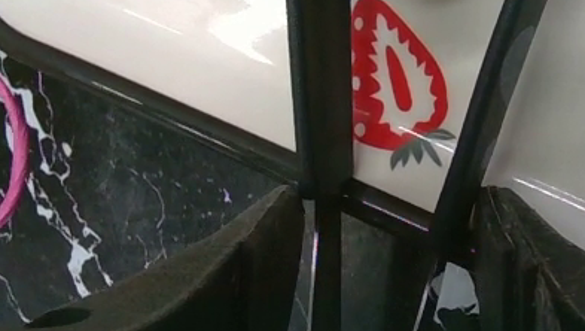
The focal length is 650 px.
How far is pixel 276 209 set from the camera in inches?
5.11

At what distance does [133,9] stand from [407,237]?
0.346ft

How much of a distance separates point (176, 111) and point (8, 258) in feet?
0.35

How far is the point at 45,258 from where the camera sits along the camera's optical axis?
25.8 centimetres

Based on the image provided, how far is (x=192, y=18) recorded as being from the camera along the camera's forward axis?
19.1 cm

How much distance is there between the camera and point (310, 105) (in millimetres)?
157

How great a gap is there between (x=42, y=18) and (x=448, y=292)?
15.4 cm

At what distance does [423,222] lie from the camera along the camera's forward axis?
0.547ft

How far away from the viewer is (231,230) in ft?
0.39

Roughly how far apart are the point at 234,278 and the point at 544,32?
0.291 feet

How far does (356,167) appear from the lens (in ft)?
0.57

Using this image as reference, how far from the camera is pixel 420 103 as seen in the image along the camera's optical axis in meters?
0.16

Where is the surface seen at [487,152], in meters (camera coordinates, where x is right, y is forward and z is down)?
(0.047, 0.150, -0.003)

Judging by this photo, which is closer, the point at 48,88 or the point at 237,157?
the point at 237,157

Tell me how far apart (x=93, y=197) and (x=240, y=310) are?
0.479 feet

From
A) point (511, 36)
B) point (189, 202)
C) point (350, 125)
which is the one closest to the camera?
point (511, 36)

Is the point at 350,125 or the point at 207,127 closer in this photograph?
the point at 350,125

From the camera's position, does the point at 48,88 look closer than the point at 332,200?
No

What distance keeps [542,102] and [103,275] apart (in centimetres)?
16.7

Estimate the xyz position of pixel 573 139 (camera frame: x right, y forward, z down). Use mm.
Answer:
(65, 140, -6)

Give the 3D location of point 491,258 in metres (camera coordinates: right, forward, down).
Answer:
(0.040, 0.126, 0.019)

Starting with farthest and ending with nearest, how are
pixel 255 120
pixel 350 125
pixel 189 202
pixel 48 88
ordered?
pixel 48 88 → pixel 189 202 → pixel 255 120 → pixel 350 125

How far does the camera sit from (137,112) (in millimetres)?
216
